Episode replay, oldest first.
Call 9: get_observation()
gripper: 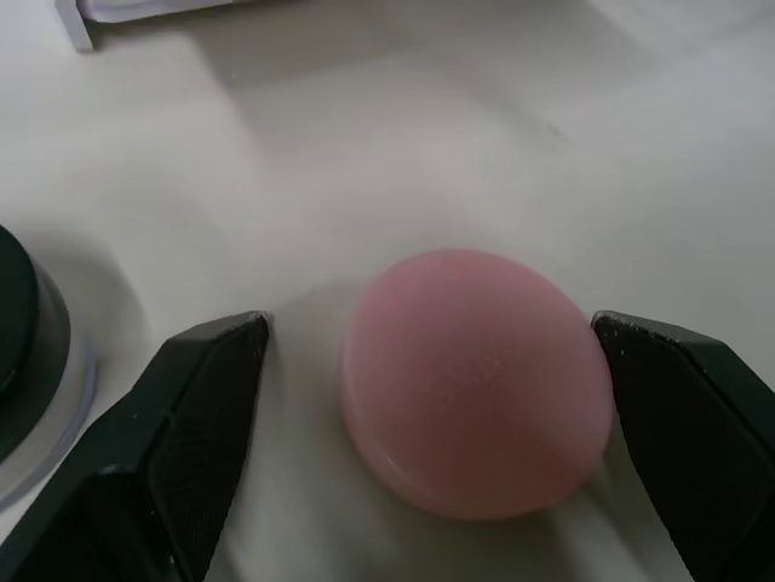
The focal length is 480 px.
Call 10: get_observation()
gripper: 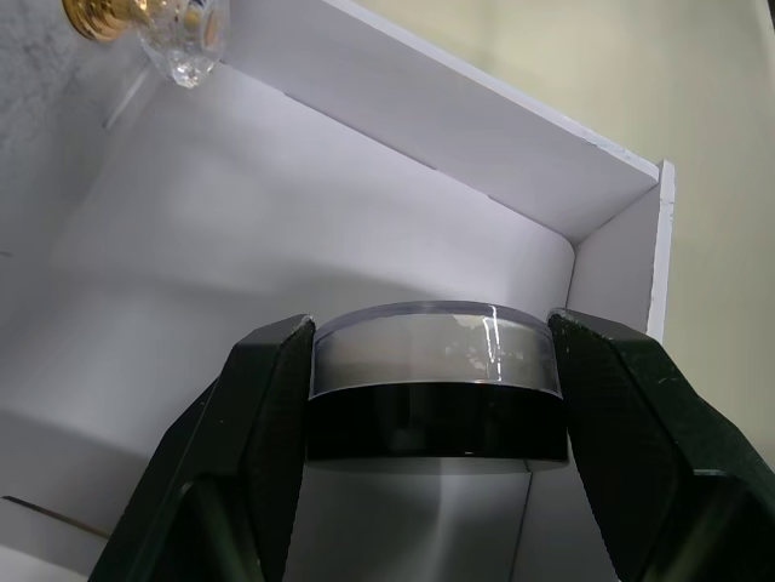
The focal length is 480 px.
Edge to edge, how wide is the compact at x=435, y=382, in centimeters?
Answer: Width-wise, the compact at x=435, y=382 comes in at 2.5 centimeters.
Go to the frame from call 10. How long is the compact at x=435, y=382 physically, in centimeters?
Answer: Measured along its longest side, the compact at x=435, y=382 is about 4.4 centimeters.
